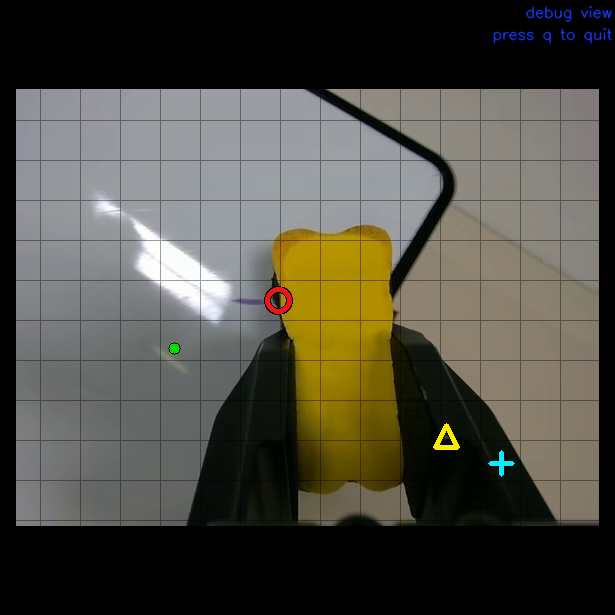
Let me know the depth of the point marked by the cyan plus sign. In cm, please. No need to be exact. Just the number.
6
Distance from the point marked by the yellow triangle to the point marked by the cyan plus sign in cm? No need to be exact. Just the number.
1
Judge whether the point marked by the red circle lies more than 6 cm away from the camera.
Yes.
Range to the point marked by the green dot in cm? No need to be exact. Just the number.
11
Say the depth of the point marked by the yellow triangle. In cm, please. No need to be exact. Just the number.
6
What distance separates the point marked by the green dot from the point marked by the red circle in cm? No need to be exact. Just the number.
4
